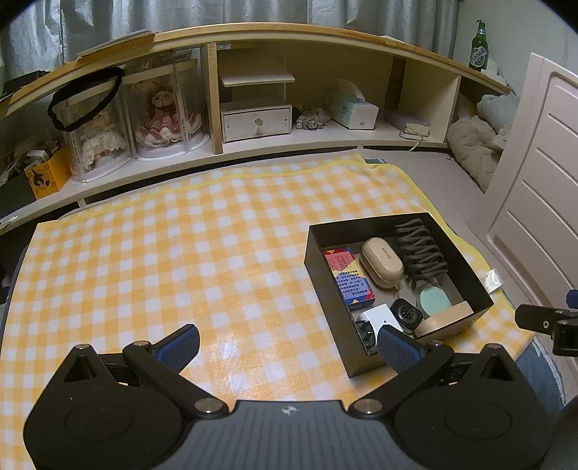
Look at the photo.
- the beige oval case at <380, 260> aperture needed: 4.7 cm
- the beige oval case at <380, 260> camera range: 34.5 cm
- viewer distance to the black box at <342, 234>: 36.4 cm
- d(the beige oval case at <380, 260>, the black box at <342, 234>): 6.3 cm
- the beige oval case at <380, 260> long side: 8.1 cm
